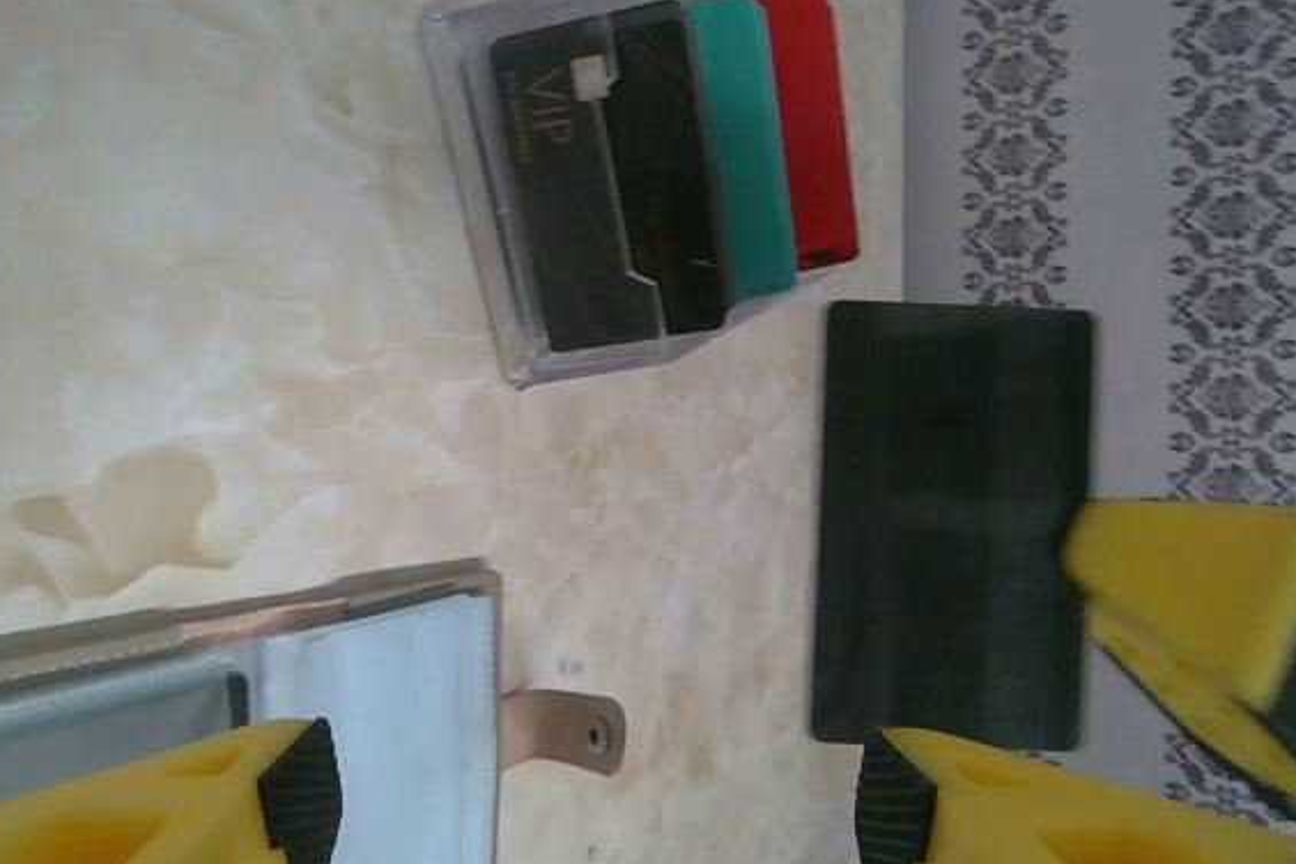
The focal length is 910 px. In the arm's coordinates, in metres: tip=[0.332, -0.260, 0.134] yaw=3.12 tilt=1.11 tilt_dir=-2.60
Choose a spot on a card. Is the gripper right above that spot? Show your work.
Card: pixel (952, 525)
Spot straight below the gripper: (12, 650)
Offset right in the image ≈ 0.103 m
Offset up in the image ≈ 0.021 m
Image right, in the arm's axes = (cos(yaw), sin(yaw)) = (cos(3.12), sin(3.12)) = (-1.000, 0.022)
Image up, in the arm's axes = (-sin(yaw), cos(yaw)) = (-0.022, -1.000)
Move = offset right * image right + offset up * image up = 0.103 * (-1.000, 0.022) + 0.021 * (-0.022, -1.000) = (-0.103, -0.019) m
Target = tip + move = (0.332, -0.260) + (-0.103, -0.019) = (0.229, -0.279) m
Length of the move = sqrt((-0.103)^2 + (-0.019)^2) = 0.105 m
Lined up (within 0.02 m)? 0.105 >= 0.02, so no
